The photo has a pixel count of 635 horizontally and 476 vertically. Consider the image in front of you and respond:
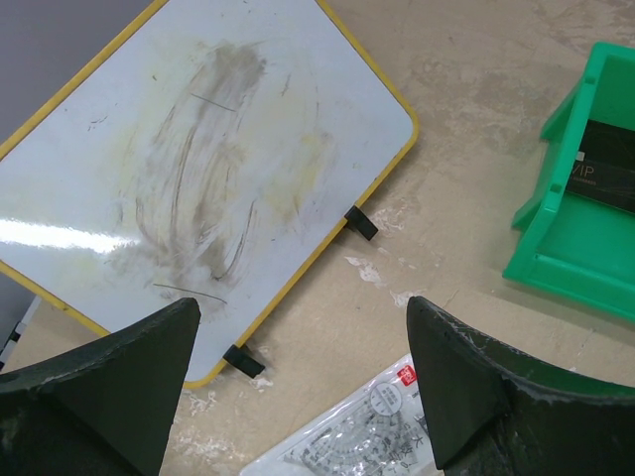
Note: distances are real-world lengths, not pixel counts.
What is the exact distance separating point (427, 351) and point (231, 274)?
0.684 ft

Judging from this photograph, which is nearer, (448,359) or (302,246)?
(448,359)

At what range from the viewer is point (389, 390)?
0.305 metres

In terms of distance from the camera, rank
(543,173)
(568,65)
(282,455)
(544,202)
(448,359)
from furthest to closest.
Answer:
(568,65)
(543,173)
(282,455)
(544,202)
(448,359)

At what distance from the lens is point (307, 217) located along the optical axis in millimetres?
316

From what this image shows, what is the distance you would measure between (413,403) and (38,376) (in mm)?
278

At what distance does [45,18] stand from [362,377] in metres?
0.409

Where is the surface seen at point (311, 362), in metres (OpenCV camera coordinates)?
(-0.010, 0.102, 0.324)

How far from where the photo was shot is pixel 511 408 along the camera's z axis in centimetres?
7.0

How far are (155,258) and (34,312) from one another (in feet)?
0.634

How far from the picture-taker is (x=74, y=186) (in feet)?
0.847

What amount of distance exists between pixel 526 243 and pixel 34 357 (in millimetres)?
442

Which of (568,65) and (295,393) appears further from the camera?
(568,65)

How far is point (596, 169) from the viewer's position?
32.6cm

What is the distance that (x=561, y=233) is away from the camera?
0.323 metres

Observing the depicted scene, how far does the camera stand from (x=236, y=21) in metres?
0.280

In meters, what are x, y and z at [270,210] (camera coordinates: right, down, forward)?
(-0.041, -0.024, 0.306)

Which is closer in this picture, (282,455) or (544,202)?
(544,202)

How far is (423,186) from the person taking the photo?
1.160 ft

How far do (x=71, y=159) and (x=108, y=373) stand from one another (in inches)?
8.90

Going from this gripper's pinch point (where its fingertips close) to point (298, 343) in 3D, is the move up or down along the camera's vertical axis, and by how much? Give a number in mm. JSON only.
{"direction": "down", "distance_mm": 63}

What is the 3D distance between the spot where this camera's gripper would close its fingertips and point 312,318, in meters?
0.191

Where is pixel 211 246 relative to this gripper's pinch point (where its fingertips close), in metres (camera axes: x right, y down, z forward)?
(-0.076, -0.021, 0.145)

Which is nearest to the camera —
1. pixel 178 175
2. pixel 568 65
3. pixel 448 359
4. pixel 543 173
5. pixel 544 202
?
pixel 448 359

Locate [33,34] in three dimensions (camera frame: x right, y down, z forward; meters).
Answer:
(-0.247, -0.177, 0.326)

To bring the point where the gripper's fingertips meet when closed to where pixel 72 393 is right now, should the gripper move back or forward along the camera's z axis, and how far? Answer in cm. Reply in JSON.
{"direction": "back", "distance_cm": 7.7}

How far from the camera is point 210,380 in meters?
0.305
